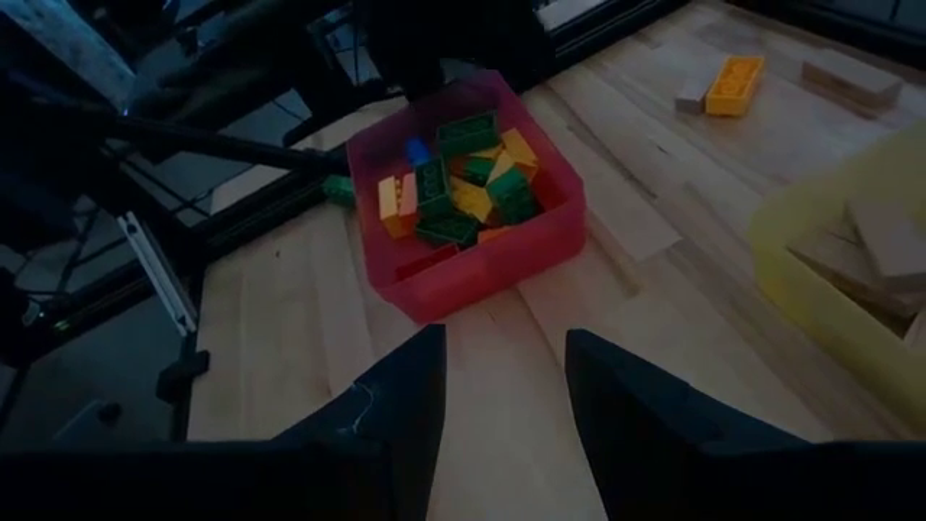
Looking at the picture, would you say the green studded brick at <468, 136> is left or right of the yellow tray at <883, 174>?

Left

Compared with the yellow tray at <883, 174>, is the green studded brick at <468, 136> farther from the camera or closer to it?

Farther

